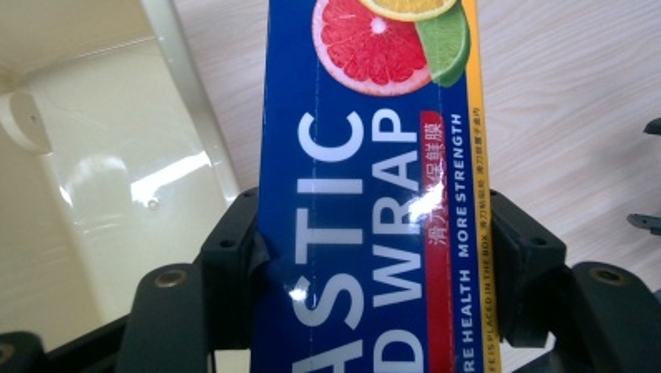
I'd like the distance from the camera to the plastic wrap box at x=379, y=194.
A) 7 in
B) 3 in
C) 14 in
D) 2 in
B
Depth to the cream bin at x=105, y=145, please.
A) 12 in
B) 22 in
A
Need to know how much deeper the surface at x=52, y=227 is than the surface at x=210, y=274.
A) 8 in
B) 6 in
A
Depth reading at the surface at x=135, y=22?
A) 21 in
B) 12 in
B
